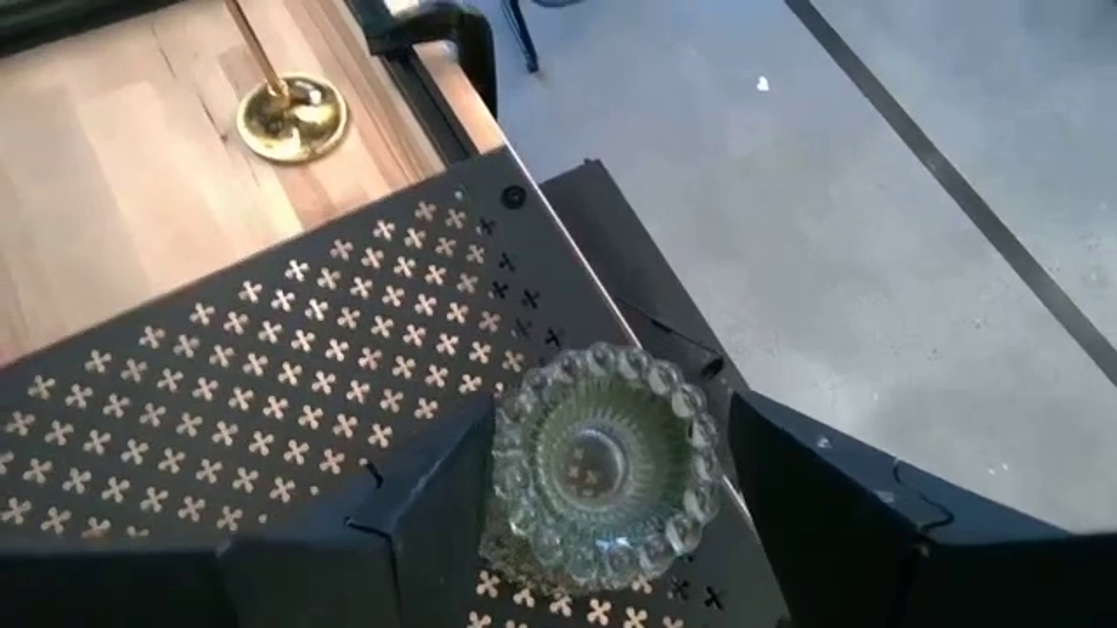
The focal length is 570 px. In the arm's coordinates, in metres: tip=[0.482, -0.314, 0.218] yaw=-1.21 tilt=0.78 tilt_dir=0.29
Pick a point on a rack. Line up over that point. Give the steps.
Rack: pixel (262, 365)
Where the gripper would land: (620, 415)
Gap right in the image: about -0.102 m
Gap up in the image: about 0.029 m
Image right, in the arm's axes = (cos(yaw), sin(yaw)) = (cos(-1.21), sin(-1.21)) = (0.353, -0.936)
Image up, in the arm's axes = (-sin(yaw), cos(yaw)) = (0.936, 0.353)
Move = gap right * image right + gap up * image up = -0.102 * (0.353, -0.936) + 0.029 * (0.936, 0.353) = (-0.009, 0.106) m
New position = tip + move = (0.482, -0.314) + (-0.009, 0.106) = (0.473, -0.208) m
Length of the move = sqrt((-0.009)^2 + 0.106^2) = 0.106 m
Lined up before the move (within 0.02 m)? 0.106 >= 0.02, so no
